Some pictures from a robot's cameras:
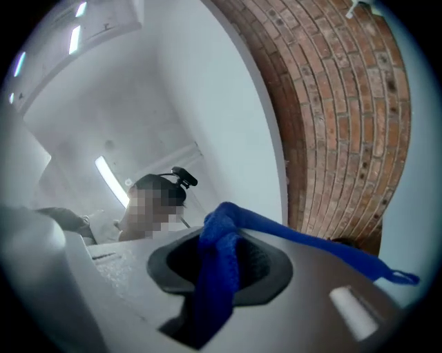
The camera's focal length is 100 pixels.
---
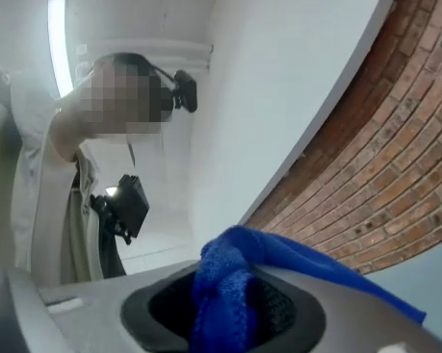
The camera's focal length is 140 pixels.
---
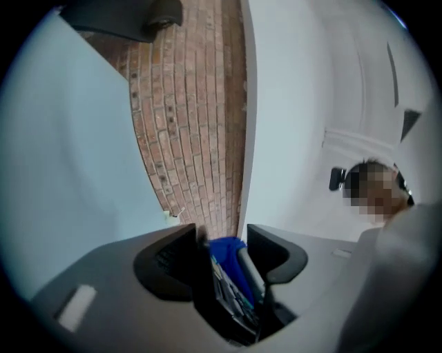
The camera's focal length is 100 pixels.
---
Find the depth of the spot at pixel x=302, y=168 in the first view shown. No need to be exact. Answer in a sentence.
The depth is 0.58 m.
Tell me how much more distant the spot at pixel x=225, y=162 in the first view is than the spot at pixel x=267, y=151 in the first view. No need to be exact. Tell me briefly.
0.53 m, approximately.
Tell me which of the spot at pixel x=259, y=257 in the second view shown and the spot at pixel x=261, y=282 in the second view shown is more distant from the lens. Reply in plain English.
The spot at pixel x=259, y=257 in the second view shown, by depth.
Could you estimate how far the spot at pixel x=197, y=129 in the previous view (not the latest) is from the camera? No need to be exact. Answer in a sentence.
The depth is 1.87 m.
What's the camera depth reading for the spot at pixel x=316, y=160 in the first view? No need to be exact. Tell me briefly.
0.47 m from the camera.
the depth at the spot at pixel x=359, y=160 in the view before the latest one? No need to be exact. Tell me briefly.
Maybe 0.46 m.
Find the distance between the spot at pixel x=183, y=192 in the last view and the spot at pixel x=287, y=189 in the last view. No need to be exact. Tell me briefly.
Best guess: 1.09 m.
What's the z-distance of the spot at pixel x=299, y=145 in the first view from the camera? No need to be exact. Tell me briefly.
Somewhere near 0.52 m.
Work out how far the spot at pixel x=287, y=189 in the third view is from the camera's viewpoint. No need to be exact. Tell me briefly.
Roughly 1.09 m from the viewpoint.
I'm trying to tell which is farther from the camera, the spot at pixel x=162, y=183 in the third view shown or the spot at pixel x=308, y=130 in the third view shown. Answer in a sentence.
That would be the spot at pixel x=308, y=130 in the third view shown.
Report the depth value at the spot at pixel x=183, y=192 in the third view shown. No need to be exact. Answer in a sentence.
I'd say 0.74 m.
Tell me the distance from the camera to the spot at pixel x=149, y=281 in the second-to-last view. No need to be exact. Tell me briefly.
Around 0.07 m.
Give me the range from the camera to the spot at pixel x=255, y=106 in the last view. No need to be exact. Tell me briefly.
0.53 m or so.
